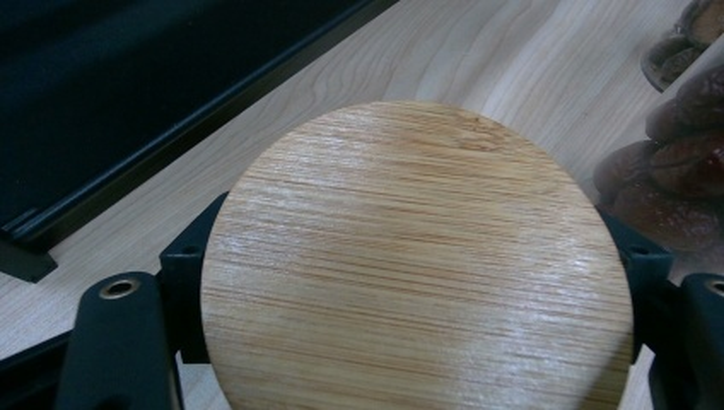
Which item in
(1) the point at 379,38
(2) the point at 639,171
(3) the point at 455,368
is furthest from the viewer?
(1) the point at 379,38

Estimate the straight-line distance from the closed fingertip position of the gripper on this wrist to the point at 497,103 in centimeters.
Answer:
12.5

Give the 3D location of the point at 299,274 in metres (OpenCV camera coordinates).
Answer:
(-0.012, 0.013, 0.069)

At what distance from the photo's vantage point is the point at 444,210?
0.235 feet

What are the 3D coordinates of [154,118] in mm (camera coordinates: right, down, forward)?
(-95, -39, 168)

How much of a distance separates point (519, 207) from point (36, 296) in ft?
0.576

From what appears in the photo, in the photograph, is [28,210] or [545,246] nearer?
[545,246]

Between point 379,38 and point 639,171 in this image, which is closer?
point 639,171

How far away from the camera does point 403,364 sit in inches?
2.54

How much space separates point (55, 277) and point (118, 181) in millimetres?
44

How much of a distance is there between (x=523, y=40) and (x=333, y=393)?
9.31 inches

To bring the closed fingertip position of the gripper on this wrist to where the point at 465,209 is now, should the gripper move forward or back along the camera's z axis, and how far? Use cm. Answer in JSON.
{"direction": "back", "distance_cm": 4.2}

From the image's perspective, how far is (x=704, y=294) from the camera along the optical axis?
0.213 ft

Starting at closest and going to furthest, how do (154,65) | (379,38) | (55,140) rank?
(55,140) → (154,65) → (379,38)

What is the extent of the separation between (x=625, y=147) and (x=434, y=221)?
4.94 inches

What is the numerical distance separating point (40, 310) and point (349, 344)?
142mm

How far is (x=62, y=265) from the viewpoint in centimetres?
14.9

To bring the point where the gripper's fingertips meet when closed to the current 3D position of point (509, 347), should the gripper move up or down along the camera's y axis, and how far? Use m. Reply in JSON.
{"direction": "down", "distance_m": 0.017}

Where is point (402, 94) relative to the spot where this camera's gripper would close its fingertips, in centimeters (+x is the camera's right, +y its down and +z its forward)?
(1.2, -6.7, 8.6)

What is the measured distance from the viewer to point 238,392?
0.065 metres

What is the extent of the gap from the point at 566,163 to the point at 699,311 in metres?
0.136

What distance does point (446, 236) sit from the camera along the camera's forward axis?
70 millimetres

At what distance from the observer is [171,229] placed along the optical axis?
15.9cm

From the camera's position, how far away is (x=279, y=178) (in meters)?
0.076

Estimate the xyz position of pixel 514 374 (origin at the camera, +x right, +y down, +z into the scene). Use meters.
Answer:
(0.026, 0.029, 0.063)

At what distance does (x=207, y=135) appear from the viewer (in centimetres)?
18.3
